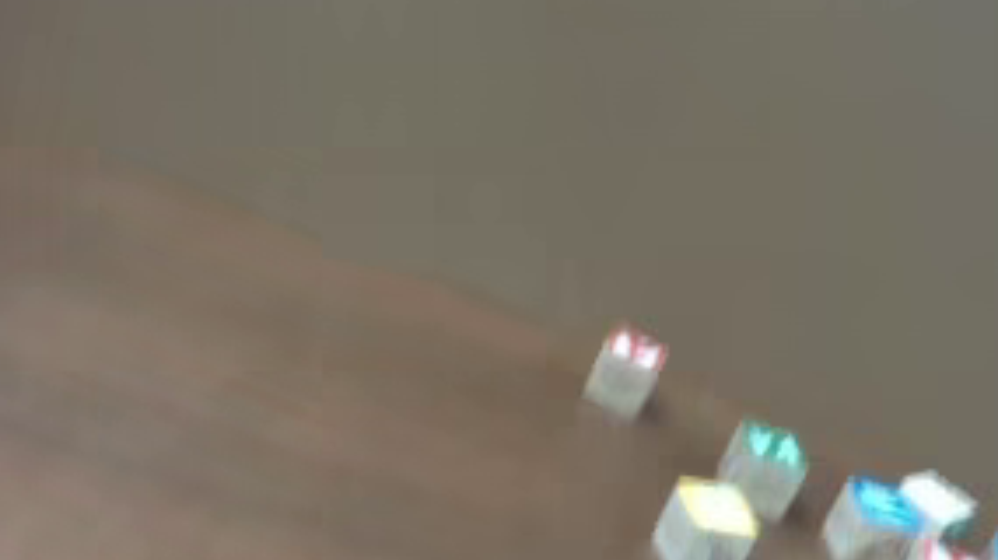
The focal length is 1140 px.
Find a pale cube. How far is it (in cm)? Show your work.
Position in the image: (705, 526)
Edge pixels: (662, 514), (747, 556)
Size in the image = √((747 − 662)² + (556 − 514)²) = 95 px
True size ≈ 3.9 cm
Depth = focal length × true size ÷ size in the image = 1140 × 3.9 ÷ 95 = 46.8 cm
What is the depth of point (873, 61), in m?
0.576
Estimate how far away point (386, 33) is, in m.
0.596
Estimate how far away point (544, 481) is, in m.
0.501
